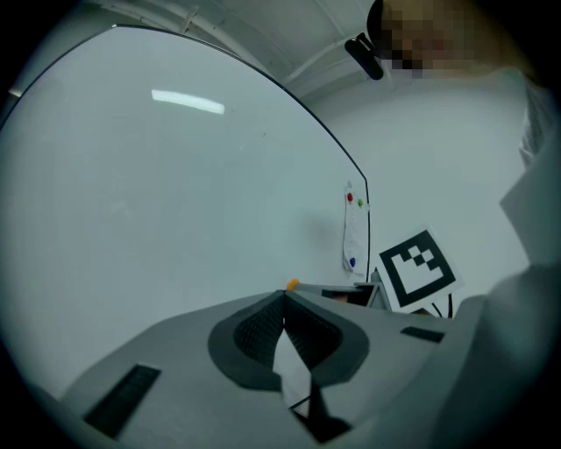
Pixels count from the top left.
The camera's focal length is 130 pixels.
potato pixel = not in frame
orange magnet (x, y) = (291,285)
